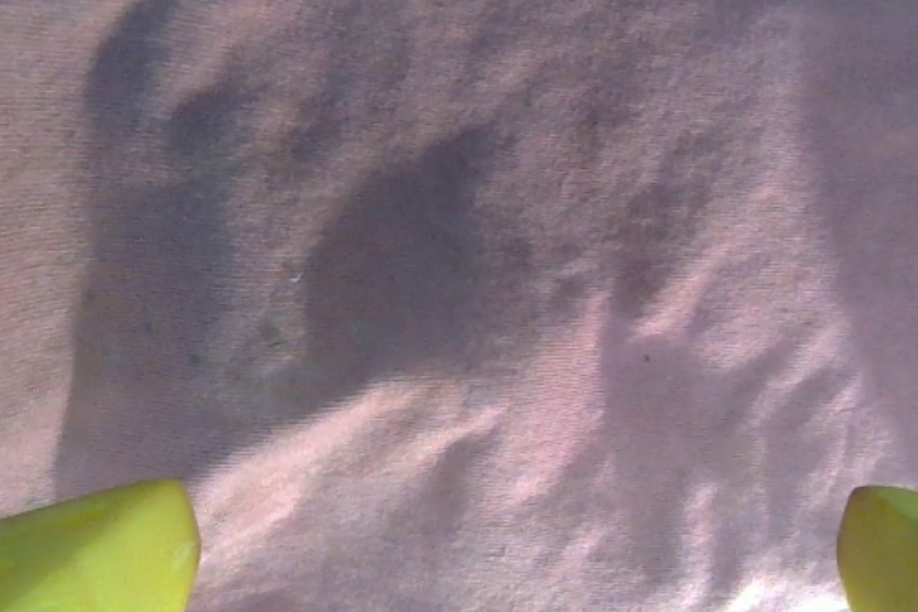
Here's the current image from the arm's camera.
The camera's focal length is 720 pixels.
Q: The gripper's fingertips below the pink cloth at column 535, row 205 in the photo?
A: yep
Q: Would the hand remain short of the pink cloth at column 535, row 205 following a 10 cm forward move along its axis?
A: nope
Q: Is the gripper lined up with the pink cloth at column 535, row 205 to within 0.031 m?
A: yep
